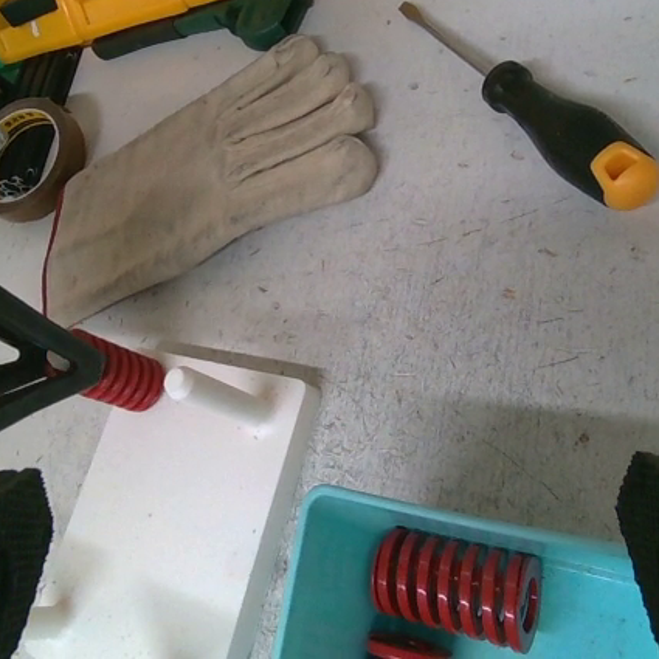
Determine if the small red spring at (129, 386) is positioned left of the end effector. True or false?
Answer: true
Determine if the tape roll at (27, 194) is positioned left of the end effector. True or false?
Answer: true
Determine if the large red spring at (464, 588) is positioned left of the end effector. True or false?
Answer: false
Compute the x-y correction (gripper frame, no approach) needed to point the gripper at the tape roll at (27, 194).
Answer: 0.224 metres to the left, 0.069 metres down
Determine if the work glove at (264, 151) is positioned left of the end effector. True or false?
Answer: true
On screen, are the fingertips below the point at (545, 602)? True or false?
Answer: false
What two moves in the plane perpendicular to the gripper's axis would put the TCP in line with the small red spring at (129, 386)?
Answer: 0.096 metres to the left, 0.105 metres down
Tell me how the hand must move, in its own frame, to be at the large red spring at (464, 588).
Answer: 0.046 metres to the right, 0.104 metres down, 0.060 metres forward
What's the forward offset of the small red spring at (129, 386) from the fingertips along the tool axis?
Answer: ~0.168 metres
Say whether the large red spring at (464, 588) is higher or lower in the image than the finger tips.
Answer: lower
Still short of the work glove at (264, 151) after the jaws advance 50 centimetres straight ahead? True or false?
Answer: false
